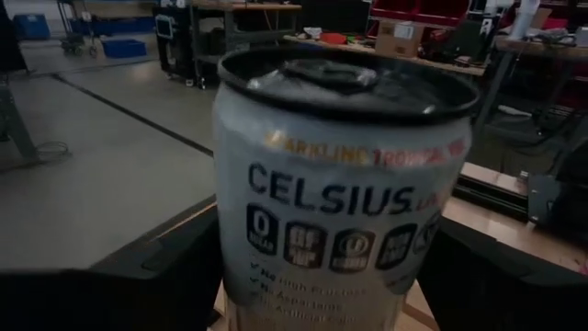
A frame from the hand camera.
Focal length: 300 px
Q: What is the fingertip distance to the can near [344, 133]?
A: 5.8 cm
